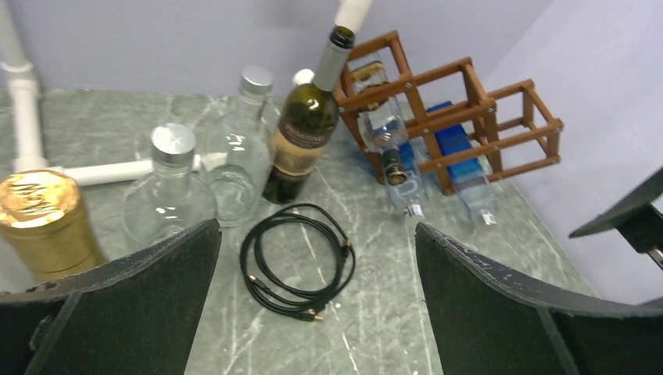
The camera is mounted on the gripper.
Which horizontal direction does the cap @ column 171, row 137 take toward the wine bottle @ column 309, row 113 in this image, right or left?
right
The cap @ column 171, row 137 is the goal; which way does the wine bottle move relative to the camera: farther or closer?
closer
